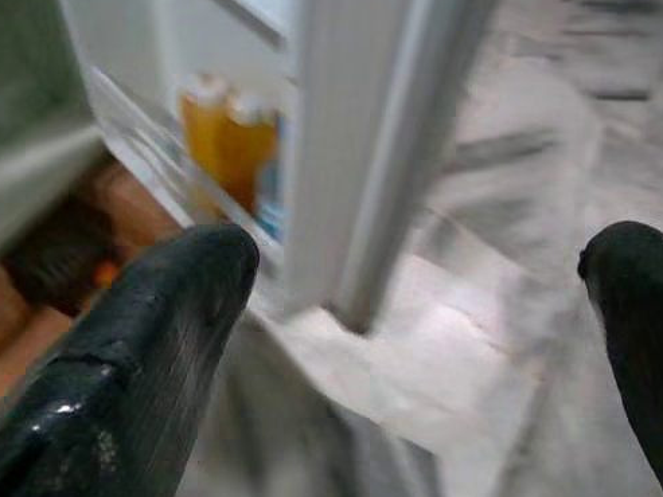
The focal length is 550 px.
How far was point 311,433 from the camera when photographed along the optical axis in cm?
83.5

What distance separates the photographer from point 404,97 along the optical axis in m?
0.35

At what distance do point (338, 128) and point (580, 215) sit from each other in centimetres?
94.7

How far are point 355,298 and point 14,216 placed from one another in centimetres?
36.5

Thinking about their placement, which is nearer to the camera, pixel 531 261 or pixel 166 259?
pixel 166 259

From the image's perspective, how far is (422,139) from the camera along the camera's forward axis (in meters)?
0.37

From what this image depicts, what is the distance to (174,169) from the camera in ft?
1.87

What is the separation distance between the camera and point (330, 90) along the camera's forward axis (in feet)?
1.06

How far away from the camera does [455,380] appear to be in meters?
0.90

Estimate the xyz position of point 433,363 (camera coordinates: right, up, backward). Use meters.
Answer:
(0.171, -0.191, -0.912)

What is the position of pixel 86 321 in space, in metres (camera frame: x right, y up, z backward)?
(-0.028, -0.008, -0.066)

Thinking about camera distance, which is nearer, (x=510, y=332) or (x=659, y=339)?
(x=659, y=339)

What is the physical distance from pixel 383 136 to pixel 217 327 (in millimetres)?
307

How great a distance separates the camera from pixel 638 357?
8.2cm

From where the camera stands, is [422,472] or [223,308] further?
[422,472]

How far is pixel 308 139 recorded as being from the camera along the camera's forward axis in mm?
348

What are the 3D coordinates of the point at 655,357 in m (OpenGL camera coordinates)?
(0.047, -0.016, -0.078)

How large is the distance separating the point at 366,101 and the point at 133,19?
1.069 feet

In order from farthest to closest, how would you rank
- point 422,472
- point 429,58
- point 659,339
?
point 422,472
point 429,58
point 659,339

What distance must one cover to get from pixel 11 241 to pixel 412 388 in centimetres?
59.5

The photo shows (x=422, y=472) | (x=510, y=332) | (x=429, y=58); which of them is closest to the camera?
(x=429, y=58)

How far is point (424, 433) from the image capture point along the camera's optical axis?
2.796 feet

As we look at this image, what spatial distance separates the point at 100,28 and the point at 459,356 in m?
0.71
